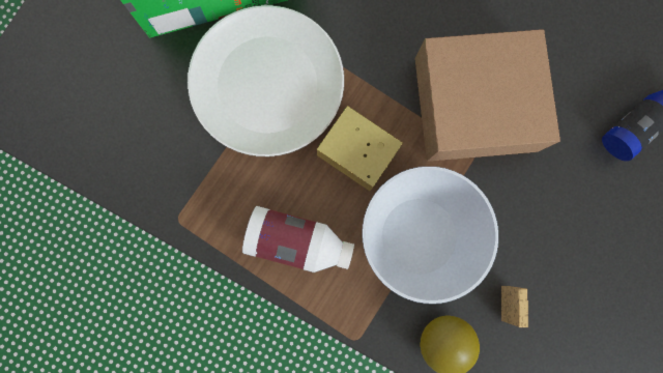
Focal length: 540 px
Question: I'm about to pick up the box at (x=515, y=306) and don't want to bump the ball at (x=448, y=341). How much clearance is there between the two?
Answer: 1.7 in

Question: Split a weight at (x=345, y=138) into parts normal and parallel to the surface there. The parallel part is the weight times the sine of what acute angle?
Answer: 0°

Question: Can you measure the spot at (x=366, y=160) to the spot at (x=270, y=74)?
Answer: 6.7 in

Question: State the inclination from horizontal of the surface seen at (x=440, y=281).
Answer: 61°

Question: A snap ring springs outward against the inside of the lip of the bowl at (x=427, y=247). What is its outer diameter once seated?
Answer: 5.7 in

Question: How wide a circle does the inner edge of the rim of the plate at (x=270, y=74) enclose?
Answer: 7.4 in

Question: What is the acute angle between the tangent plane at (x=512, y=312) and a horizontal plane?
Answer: 90°

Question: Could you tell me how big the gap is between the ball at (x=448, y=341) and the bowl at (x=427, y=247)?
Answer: 1.1 in

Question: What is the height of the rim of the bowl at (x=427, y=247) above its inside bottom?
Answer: 2.6 in

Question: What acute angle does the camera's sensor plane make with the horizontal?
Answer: 7°

